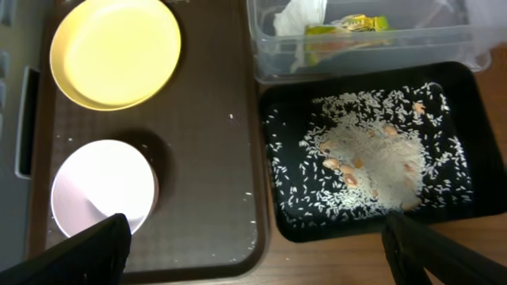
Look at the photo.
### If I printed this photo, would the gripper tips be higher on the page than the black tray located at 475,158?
no

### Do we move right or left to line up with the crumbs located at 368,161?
right

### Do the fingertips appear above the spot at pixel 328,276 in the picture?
yes

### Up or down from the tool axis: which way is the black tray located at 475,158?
down

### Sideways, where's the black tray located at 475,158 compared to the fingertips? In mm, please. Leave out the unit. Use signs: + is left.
-282

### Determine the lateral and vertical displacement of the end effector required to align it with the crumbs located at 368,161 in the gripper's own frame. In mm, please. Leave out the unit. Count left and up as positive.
(-151, -92)

